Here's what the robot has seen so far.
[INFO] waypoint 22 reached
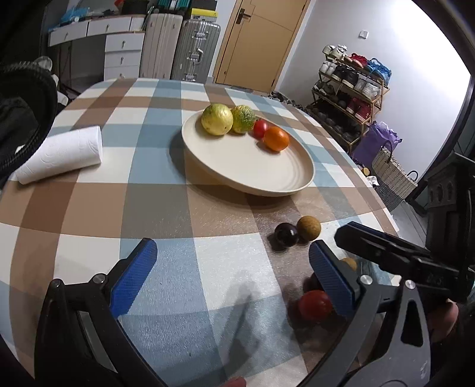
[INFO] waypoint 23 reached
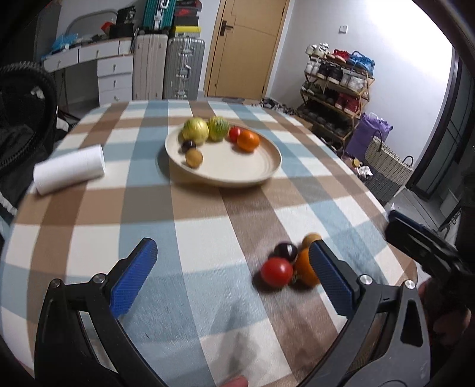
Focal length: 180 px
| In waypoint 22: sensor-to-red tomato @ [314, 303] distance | 0.130 metres |
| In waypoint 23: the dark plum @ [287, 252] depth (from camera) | 0.204 metres |
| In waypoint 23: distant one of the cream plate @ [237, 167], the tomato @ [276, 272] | The cream plate |
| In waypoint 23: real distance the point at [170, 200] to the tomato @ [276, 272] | 0.176 metres |
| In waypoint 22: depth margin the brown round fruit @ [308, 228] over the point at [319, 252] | 0.105 metres |
